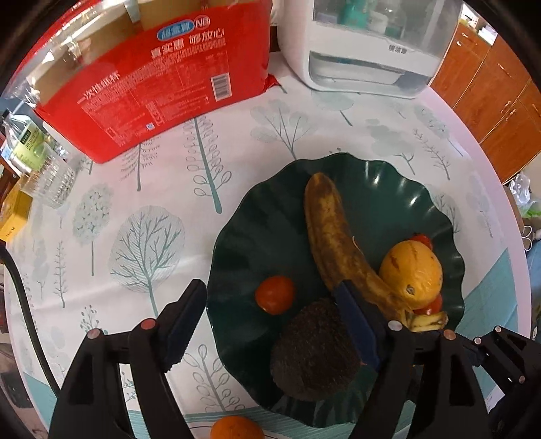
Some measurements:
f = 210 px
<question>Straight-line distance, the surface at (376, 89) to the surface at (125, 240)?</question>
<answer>Around 41.0 cm</answer>
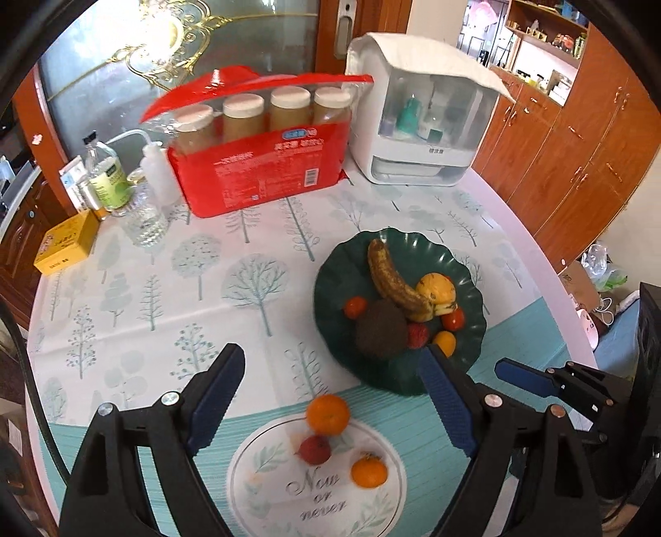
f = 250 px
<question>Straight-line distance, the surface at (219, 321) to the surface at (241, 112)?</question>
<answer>Around 27.7 cm</answer>
